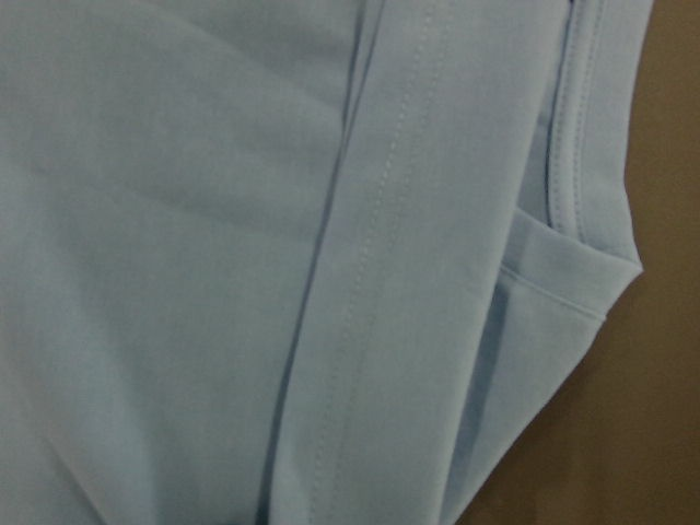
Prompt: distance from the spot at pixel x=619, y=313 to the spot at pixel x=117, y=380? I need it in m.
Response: 0.15 meters

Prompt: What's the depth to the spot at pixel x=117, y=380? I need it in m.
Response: 0.14 meters

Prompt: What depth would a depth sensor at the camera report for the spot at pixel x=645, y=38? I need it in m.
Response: 0.15 meters

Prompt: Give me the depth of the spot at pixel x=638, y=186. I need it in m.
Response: 0.15 meters

